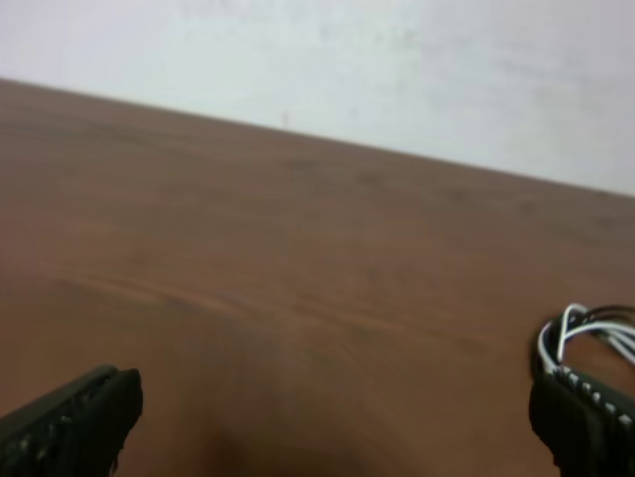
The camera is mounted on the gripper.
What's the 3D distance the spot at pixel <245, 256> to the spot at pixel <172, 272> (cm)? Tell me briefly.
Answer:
That's roughly 6.0 centimeters.
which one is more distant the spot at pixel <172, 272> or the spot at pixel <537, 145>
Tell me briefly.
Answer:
The spot at pixel <537, 145> sits farther back.
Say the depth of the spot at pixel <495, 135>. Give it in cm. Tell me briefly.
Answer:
About 58.1 centimeters from the camera.
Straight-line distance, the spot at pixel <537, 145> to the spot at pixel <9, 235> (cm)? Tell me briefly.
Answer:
They're about 61.2 centimeters apart.
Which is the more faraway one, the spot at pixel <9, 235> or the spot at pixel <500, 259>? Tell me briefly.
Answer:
Looks like the spot at pixel <500, 259>.
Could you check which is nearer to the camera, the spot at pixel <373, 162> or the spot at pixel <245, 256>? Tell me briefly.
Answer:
I'd say the spot at pixel <245, 256>.
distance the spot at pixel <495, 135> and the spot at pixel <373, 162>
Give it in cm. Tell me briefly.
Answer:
17.7 centimeters or so.
